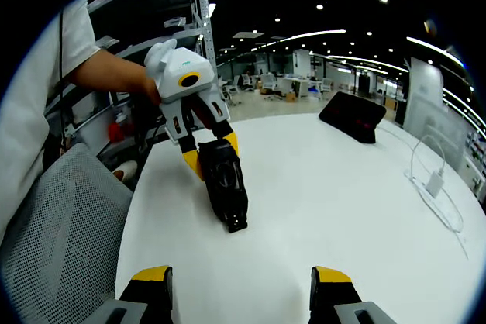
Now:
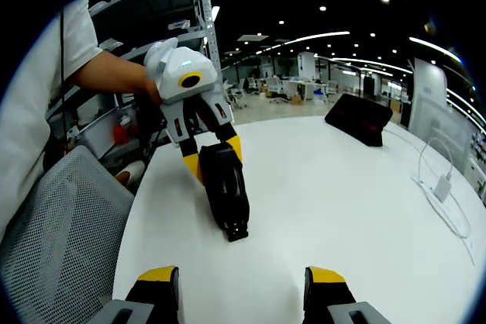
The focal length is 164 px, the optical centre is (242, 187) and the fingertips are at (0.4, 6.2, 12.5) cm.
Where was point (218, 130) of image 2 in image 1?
[215, 127]
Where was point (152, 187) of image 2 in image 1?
[150, 183]
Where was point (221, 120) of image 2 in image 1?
[218, 118]
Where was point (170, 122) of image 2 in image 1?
[169, 120]
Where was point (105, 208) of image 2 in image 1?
[105, 204]
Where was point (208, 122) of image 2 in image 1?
[205, 119]
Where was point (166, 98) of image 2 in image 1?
[165, 96]
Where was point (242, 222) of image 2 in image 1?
[242, 214]
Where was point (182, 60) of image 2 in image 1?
[182, 61]
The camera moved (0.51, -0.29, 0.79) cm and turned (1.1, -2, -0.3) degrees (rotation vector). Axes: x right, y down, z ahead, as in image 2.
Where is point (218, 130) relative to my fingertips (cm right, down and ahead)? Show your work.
Same point in image 1: (215, 127)
Lens distortion: small
With the camera's turn undone = (215, 127) rotated by (-1.1, 2, 0.3) degrees = (221, 131)
Disparity in x = 221 - 218 = 3 px, too small to triangulate
Depth by eye ≈ 22.0 cm
Right of the camera ≈ -3.3 cm
Down from the camera ≈ -8.0 cm
Offset = (right, down, depth) - fingertips = (-3.3, -8.0, 22.0) - (0.4, 6.2, 12.5) = (-3.7, -14.2, 9.5) cm
Between the fingers? no
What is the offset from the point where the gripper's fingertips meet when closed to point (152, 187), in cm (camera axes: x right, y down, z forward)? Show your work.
Same point in image 1: (150, 183)
Lens distortion: too large to triangulate
Depth by eye ≈ 28.9 cm
Right of the camera ≈ -17.7 cm
Down from the camera ≈ 0.1 cm
Offset = (right, down, depth) - fingertips = (-17.7, 0.1, 28.9) - (0.4, 6.2, 12.5) = (-18.1, -6.1, 16.4) cm
Between the fingers? no
